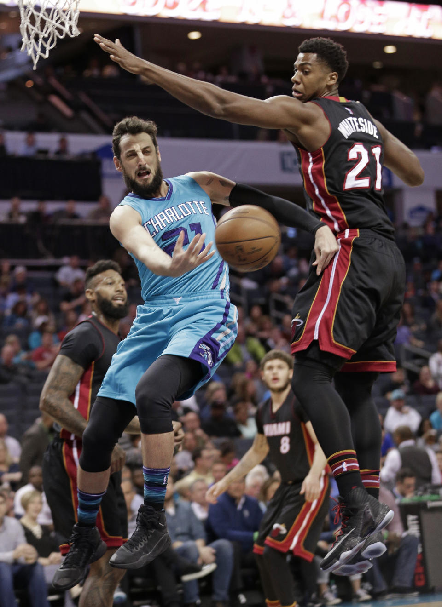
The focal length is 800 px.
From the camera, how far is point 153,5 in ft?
66.8

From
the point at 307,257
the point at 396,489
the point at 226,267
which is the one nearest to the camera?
the point at 226,267

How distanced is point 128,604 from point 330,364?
14.6 ft

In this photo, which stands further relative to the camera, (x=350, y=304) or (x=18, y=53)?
(x=18, y=53)

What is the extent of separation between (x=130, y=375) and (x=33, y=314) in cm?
997

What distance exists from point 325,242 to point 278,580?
372 cm

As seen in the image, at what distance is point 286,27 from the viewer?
22.4 metres

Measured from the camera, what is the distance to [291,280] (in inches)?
734

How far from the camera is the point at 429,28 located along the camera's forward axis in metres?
24.7

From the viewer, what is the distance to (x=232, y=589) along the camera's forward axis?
8.38m

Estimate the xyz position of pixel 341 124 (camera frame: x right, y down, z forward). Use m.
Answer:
(0.66, -0.98, 4.38)

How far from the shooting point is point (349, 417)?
4320mm

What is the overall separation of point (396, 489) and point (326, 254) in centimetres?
631

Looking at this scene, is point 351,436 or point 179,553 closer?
point 351,436

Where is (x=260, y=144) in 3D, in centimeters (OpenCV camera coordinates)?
(111, -446, 2244)

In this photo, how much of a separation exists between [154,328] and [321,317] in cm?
96

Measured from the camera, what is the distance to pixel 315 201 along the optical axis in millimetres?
4523

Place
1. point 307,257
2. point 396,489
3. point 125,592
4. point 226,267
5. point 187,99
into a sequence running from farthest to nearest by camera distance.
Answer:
point 307,257, point 396,489, point 125,592, point 226,267, point 187,99

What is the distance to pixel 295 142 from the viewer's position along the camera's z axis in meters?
4.48

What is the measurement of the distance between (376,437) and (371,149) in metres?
1.61

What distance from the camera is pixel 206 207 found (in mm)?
4809

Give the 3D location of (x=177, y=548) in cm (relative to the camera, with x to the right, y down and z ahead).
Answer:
(-44, 246, 807)

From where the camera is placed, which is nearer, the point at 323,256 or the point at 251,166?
the point at 323,256
